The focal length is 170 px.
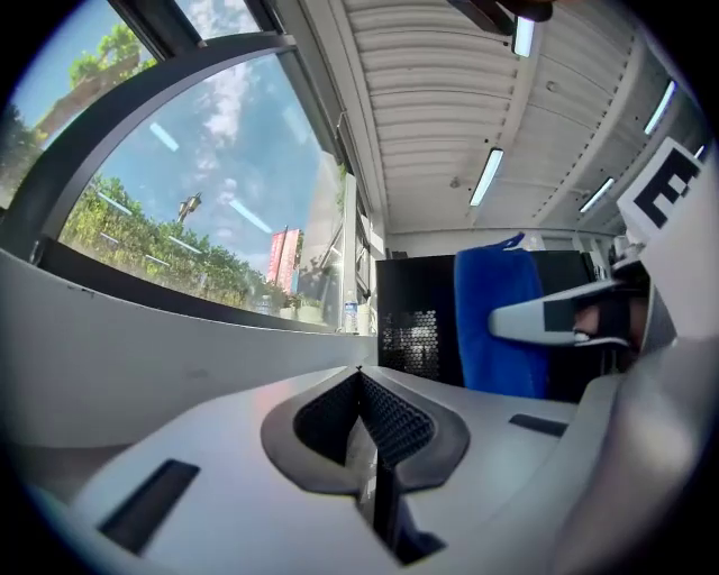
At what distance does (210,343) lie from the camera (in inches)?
4.27

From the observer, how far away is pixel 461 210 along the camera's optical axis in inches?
126.35

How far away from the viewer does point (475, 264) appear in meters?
0.129

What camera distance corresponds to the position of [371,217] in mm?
2974

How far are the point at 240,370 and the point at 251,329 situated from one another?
0.136 feet

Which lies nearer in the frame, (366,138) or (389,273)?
(389,273)

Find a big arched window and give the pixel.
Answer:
(191,190)

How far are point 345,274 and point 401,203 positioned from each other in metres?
2.353

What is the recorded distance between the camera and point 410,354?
18.0 cm

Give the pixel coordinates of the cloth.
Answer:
(481,291)

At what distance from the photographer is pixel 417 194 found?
2.948m

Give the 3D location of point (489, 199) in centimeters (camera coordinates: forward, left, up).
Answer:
(278.5, -270.9, 176.4)

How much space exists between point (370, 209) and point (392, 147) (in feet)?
3.577

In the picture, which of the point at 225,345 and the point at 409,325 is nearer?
the point at 225,345

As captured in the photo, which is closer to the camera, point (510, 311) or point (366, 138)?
point (510, 311)

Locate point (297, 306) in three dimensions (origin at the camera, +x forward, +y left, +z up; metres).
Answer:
(1.034, 0.383, -0.136)

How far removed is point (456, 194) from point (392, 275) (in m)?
3.672

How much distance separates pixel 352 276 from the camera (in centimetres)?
173.1

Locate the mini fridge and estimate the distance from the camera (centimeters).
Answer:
(409,337), 18.5 centimeters

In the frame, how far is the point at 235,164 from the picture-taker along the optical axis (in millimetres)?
546
